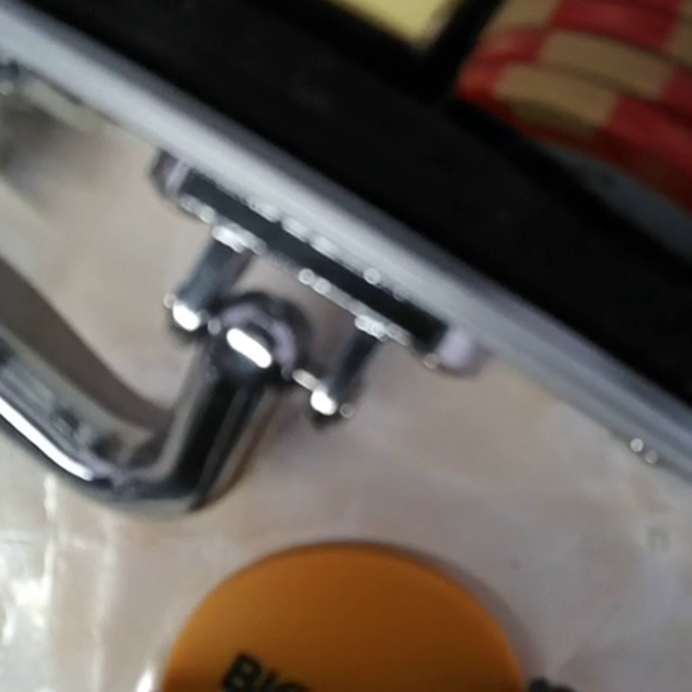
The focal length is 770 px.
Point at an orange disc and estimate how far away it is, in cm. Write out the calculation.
Pixel: (341, 617)
Endpoints: (192, 618), (490, 618)
Apparent size = 490 − 192 = 298 px
Physical size ≈ 3.8 cm
Distance from the camera = focal length × physical size / apparent size = 770 × 3.8 / 298 = 9.8 cm
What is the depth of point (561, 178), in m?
0.065
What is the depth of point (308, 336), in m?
0.069
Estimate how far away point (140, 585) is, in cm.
9.8
